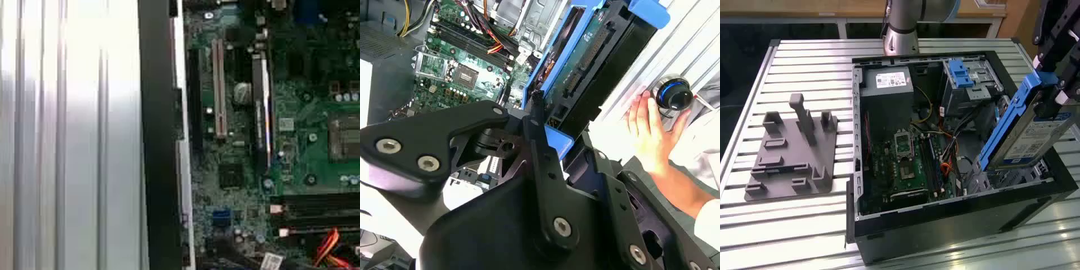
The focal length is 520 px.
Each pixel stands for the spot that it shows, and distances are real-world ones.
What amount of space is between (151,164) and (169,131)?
2.2 cm

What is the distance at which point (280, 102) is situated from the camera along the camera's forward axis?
466 mm

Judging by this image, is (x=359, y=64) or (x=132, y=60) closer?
(x=359, y=64)

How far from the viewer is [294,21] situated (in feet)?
1.564

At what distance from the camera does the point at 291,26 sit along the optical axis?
47.6 cm

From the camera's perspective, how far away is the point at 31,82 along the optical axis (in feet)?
1.663

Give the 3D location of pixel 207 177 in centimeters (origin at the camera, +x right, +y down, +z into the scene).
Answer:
(2.5, 3.8, 45.9)

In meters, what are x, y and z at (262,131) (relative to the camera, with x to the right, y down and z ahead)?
(0.063, -0.002, 0.395)

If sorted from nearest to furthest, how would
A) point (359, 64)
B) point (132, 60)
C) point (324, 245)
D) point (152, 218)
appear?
point (152, 218) → point (324, 245) → point (359, 64) → point (132, 60)

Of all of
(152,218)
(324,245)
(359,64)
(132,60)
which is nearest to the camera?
(152,218)

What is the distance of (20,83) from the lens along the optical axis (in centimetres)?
50.8

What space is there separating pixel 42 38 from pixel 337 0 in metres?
0.271

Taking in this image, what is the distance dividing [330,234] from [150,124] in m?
0.173

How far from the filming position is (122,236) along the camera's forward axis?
1.550 feet

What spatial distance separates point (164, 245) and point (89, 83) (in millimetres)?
243

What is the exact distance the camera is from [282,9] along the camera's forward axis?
464 mm

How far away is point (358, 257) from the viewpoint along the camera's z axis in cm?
39.5

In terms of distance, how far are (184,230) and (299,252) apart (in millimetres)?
172

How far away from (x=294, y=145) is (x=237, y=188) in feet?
0.210

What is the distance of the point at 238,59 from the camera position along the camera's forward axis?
471 millimetres

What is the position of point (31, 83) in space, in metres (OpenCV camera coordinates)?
(-0.138, -0.046, 0.507)
